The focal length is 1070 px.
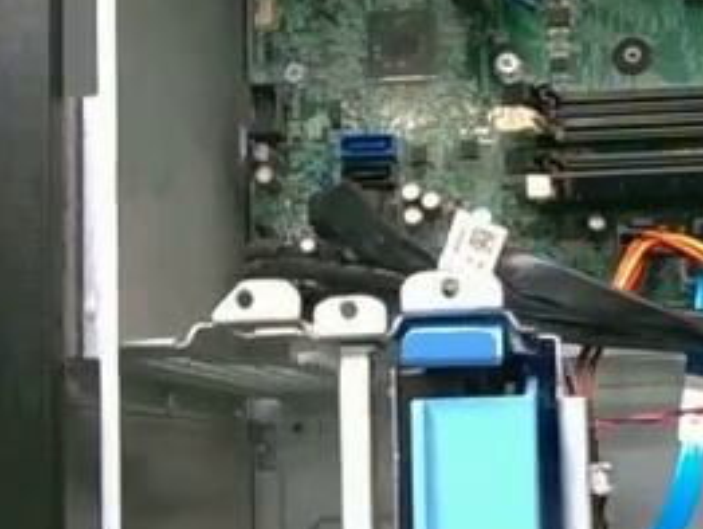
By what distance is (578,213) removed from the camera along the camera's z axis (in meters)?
0.32

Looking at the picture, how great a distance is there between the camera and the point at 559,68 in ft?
1.09

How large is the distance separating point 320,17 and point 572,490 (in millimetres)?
207

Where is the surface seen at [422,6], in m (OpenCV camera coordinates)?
(0.023, -0.080, 0.345)

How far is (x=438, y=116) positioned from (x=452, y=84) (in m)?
0.01

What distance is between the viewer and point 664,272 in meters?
0.29

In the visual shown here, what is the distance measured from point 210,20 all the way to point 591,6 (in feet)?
0.38

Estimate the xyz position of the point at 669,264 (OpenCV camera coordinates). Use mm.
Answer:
(88, 0, 290)

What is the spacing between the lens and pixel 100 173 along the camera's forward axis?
19.0cm

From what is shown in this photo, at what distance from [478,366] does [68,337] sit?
6.8 cm

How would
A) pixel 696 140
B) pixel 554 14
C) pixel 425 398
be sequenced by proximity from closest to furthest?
1. pixel 425 398
2. pixel 696 140
3. pixel 554 14

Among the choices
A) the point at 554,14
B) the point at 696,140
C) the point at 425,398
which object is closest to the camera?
the point at 425,398

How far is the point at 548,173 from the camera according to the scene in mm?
309

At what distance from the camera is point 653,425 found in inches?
12.54

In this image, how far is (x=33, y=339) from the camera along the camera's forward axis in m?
0.18

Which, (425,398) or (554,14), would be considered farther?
(554,14)

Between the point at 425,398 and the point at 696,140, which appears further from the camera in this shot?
the point at 696,140

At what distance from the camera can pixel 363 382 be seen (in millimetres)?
188

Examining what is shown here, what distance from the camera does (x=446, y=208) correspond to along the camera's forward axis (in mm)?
330

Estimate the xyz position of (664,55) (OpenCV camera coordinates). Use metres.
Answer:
(0.096, -0.065, 0.327)

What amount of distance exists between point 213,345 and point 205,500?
0.11m

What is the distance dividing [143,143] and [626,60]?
0.504ft
